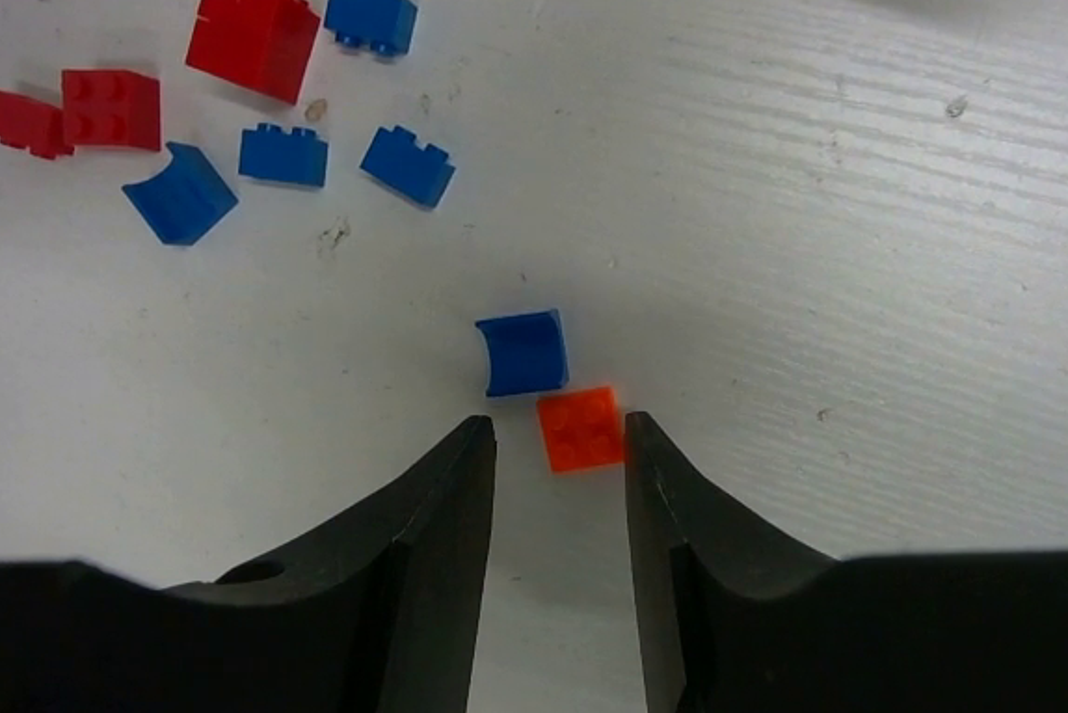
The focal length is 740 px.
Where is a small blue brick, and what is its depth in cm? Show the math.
Location: (417, 172)
Edges: (372, 143), (446, 187)
Span in the image = √((446 − 372)² + (187 − 143)²) = 86 px
Physical span ≈ 1.7 cm
Depth = focal length × physical span / span in the image = 740 × 1.7 / 86 = 14.6 cm
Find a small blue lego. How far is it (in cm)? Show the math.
Location: (185, 198)
Edges: (150, 224), (210, 164)
Span in the image = √((210 − 150)² + (224 − 164)²) = 85 px
Physical span ≈ 1.8 cm
Depth = focal length × physical span / span in the image = 740 × 1.8 / 85 = 15.7 cm
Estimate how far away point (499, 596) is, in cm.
16.2
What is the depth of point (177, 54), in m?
0.160
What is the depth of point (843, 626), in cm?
3.3
